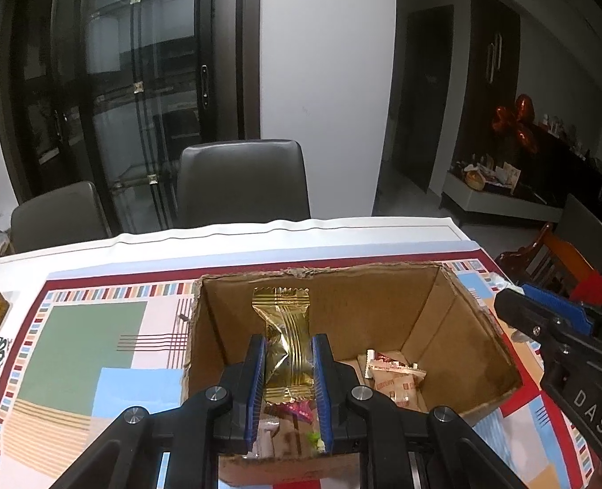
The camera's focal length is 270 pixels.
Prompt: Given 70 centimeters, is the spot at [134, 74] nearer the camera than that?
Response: no

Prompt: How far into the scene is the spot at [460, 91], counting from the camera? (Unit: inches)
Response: Around 71.8 inches.

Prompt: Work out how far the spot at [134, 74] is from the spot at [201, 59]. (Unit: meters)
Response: Approximately 0.342 meters.

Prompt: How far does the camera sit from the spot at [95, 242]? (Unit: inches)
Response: Maybe 19.9 inches.

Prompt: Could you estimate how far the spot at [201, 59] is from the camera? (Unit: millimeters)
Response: Depth: 962 millimeters.

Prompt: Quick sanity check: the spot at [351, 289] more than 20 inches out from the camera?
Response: no

